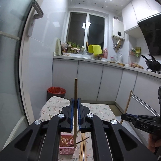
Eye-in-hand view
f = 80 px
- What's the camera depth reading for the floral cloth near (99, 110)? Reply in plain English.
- That's 2ft.
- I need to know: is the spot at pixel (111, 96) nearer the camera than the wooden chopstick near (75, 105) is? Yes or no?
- no
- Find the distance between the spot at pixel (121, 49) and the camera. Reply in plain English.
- Estimated at 5ft.
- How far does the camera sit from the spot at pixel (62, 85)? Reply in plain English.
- Maybe 4ft.
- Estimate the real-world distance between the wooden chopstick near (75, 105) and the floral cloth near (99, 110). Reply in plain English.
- About 2ft apart.
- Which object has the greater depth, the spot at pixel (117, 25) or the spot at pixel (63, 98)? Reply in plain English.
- The spot at pixel (117, 25) is the farther one.
